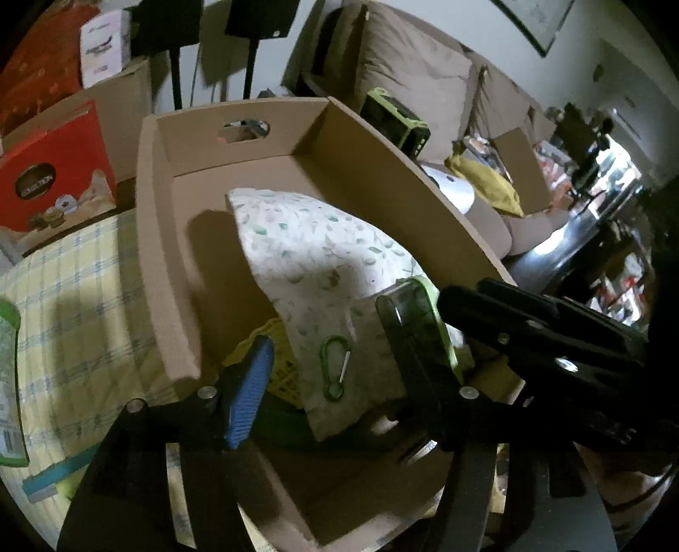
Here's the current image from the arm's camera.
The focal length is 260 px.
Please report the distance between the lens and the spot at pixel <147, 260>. Roughly 10.9 centimetres
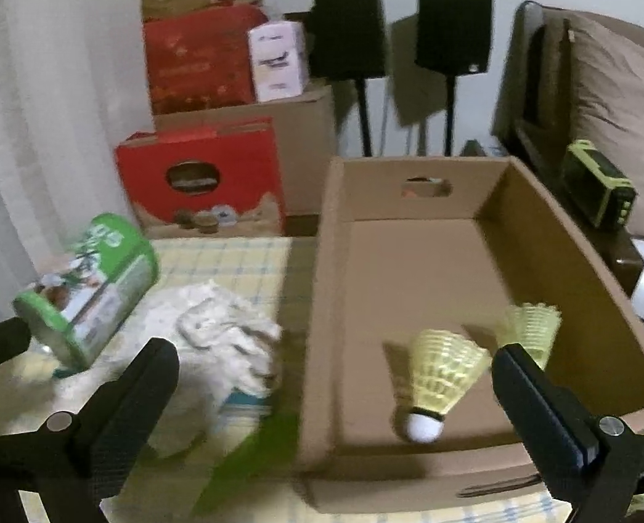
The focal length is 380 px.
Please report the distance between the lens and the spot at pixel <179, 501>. Roughly 22.2 centimetres
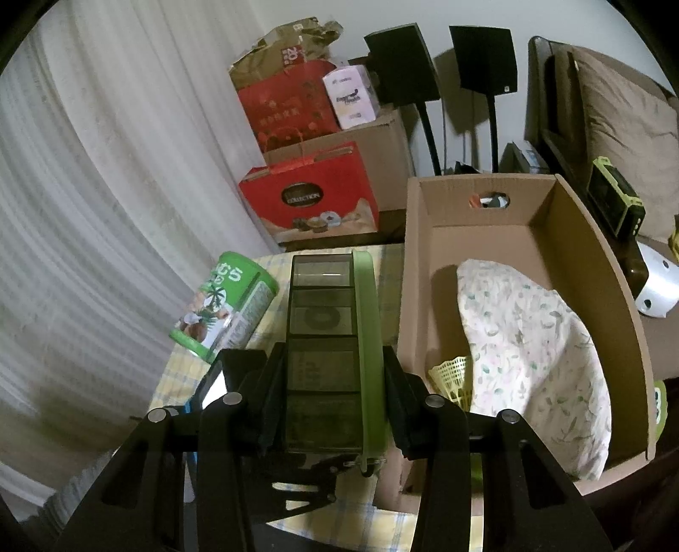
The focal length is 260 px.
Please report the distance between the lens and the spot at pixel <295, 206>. Roughly 66.5 centimetres
